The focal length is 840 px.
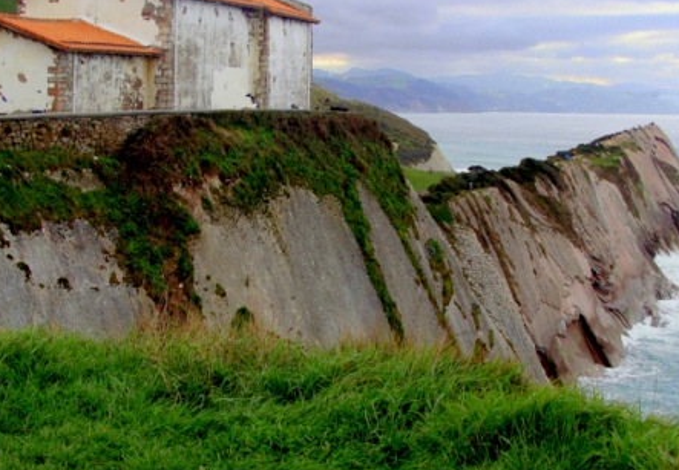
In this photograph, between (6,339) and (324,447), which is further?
(6,339)

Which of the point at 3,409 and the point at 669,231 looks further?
the point at 669,231

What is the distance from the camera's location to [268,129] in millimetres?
22213

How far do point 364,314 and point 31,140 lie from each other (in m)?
9.06

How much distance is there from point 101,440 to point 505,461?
10.3 ft

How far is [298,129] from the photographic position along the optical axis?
2348 centimetres

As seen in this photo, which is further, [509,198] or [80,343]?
[509,198]

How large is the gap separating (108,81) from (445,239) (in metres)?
12.2

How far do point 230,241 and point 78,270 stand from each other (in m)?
4.21

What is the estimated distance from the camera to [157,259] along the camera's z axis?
53.0 ft

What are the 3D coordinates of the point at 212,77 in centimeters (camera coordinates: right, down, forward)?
(-392, -486, 2539)

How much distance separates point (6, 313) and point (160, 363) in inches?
223

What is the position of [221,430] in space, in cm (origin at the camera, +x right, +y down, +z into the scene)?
(-98, 162, 705)

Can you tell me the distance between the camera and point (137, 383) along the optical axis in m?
7.76

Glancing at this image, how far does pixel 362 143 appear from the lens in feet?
86.8

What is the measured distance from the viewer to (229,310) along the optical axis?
17030mm

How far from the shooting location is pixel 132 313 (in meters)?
15.1

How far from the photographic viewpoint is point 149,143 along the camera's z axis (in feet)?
58.1

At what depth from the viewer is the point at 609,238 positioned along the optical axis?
1597 inches

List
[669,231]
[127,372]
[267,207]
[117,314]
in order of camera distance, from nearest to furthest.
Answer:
[127,372] → [117,314] → [267,207] → [669,231]

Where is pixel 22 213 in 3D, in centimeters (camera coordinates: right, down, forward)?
(-539, -37, 1406)

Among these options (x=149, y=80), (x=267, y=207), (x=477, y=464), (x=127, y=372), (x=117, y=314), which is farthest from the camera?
(x=149, y=80)

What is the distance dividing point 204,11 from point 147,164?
9.08m
